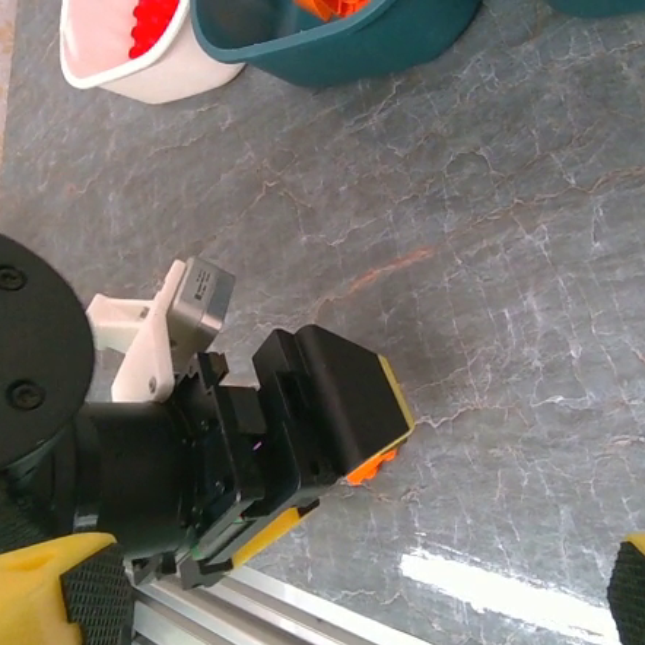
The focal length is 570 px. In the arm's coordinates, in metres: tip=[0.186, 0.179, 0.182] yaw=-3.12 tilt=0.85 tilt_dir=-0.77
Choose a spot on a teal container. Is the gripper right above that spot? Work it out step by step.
Teal container: pixel (315, 40)
Going straight down, the gripper lands at: (633, 469)
Error right in the picture ≈ -0.106 m
Error up in the picture ≈ 0.189 m
Picture right, in the arm's axes = (cos(yaw), sin(yaw)) = (cos(-3.12), sin(-3.12)) = (-1.000, -0.022)
Picture up, in the arm's axes = (-sin(yaw), cos(yaw)) = (0.022, -1.000)
Move = error right * picture right + error up * picture up = -0.106 * (-1.000, -0.022) + 0.189 * (0.022, -1.000) = (0.110, -0.187) m
Target = tip + move = (0.186, 0.179) + (0.110, -0.187) = (0.296, -0.008) m
Length of the move = sqrt(0.110^2 + (-0.187)^2) = 0.217 m
Lined up (within 0.02 m)? 0.217 >= 0.02, so no
